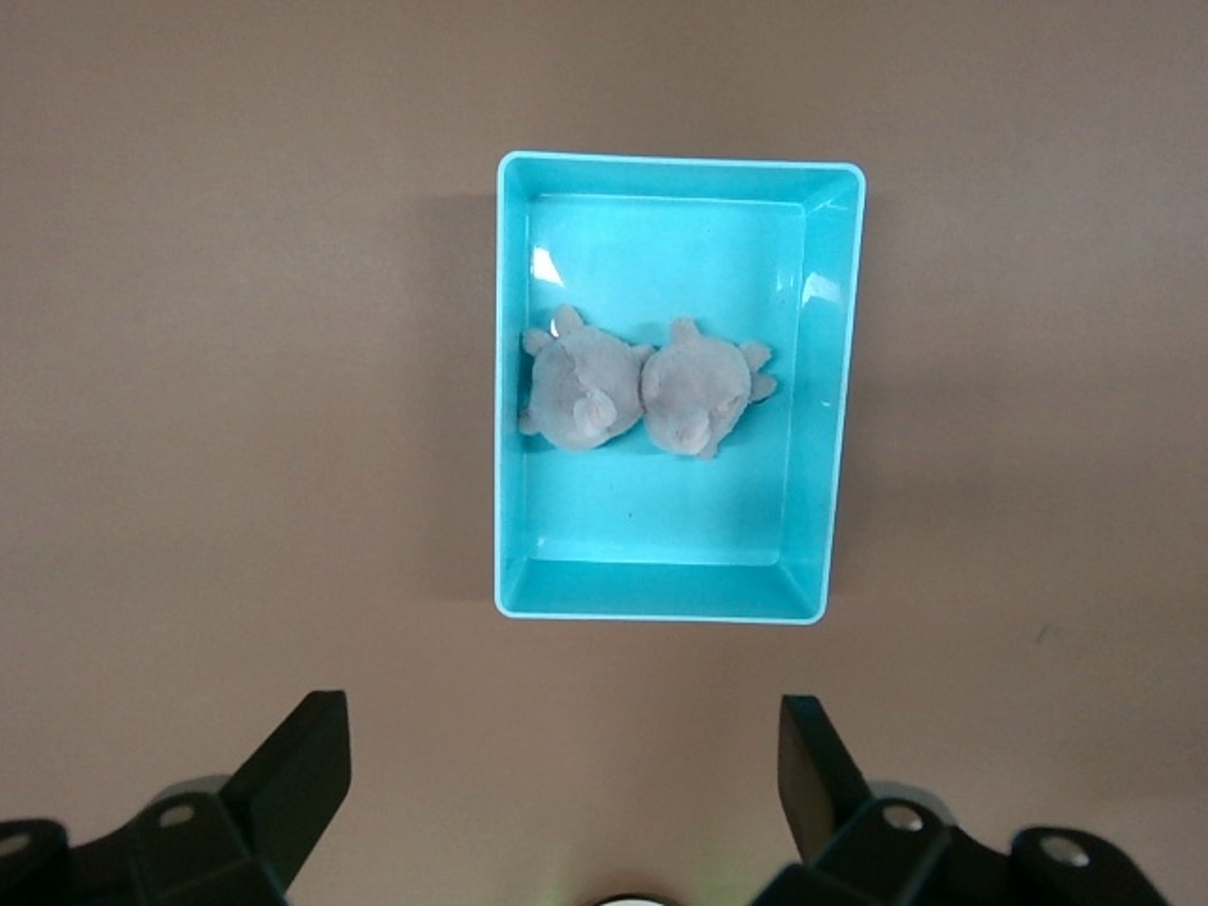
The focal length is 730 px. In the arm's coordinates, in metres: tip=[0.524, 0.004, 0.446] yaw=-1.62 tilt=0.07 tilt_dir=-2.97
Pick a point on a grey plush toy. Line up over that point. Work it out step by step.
Grey plush toy: at (703, 378)
Where the gripper would land: (589, 451)
Offset right in the image ≈ 0.084 m
Offset up in the image ≈ 0.062 m
Image right, in the arm's axes = (cos(yaw), sin(yaw)) = (cos(-1.62), sin(-1.62)) = (-0.049, -0.999)
Image up, in the arm's axes = (-sin(yaw), cos(yaw)) = (0.999, -0.049)
Move = offset right × image right + offset up × image up = 0.084 × (-0.049, -0.999) + 0.062 × (0.999, -0.049) = (0.058, -0.087) m
Goal = tip + move = (0.524, 0.004) + (0.058, -0.087) = (0.582, -0.083) m
Length of the move = √(0.058² + (-0.087)²) = 0.105 m
Already lined up (within 0.02 m)? 0.105 ≥ 0.02, so no
